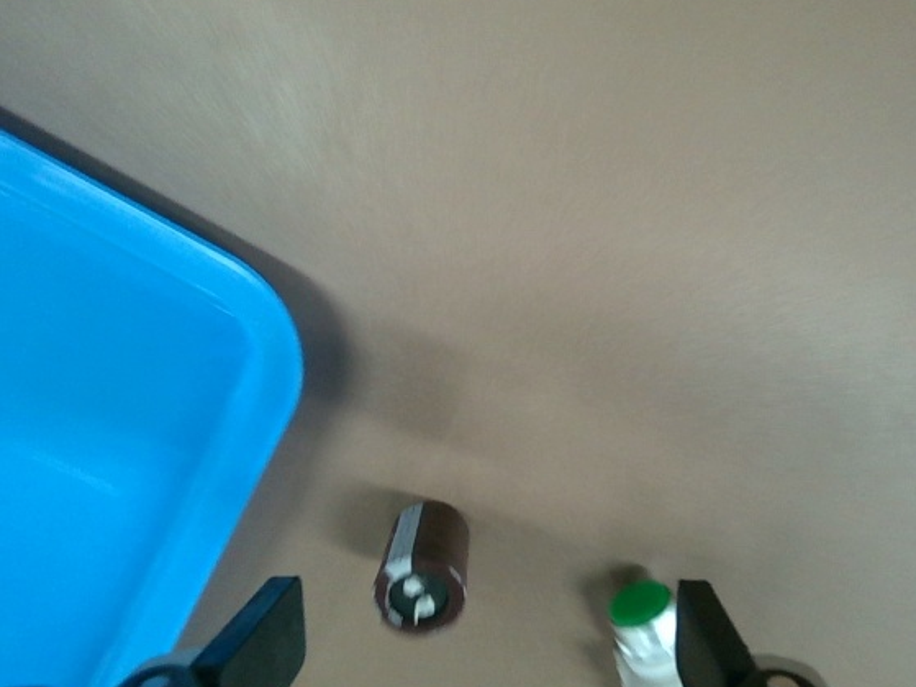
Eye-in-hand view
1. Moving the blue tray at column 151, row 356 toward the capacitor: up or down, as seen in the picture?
down
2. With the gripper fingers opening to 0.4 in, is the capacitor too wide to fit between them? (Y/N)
Y
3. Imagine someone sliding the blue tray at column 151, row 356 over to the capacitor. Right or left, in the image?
right
